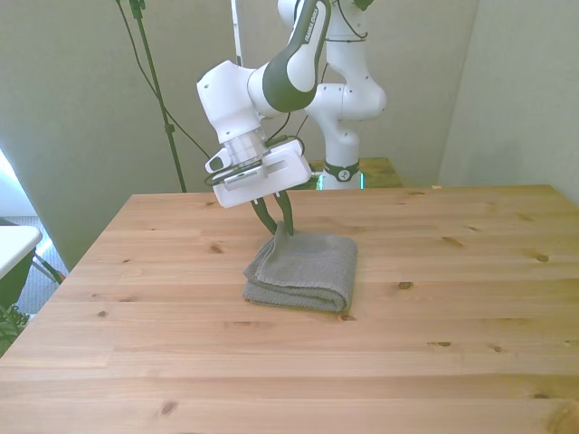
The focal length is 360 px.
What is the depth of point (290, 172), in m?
0.672
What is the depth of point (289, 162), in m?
0.665
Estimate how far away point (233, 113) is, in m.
0.632
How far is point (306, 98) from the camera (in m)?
0.621
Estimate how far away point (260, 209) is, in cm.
72.9
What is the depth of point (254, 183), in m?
0.701
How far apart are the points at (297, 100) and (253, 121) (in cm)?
9.3
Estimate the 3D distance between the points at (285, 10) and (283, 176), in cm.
34.0
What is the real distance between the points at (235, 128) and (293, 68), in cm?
14.5
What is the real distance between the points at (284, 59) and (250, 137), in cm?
14.5
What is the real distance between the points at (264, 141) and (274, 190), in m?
0.099
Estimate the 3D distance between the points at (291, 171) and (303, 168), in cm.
2.3
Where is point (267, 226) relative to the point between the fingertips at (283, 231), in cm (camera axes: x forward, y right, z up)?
-0.9, -3.4, 1.2
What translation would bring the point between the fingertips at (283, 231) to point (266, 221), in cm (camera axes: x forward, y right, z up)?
-1.3, -3.5, 2.1
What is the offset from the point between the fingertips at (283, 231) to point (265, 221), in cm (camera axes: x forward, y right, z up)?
-1.2, -3.7, 2.1
